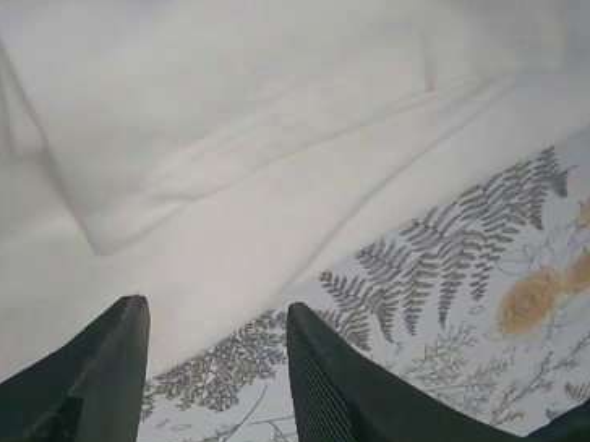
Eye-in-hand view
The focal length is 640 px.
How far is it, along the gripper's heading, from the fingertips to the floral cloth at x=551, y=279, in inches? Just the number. 4.4
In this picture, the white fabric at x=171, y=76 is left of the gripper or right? left
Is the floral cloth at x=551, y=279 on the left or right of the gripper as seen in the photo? right
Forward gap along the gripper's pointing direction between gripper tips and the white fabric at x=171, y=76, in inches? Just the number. 2.9
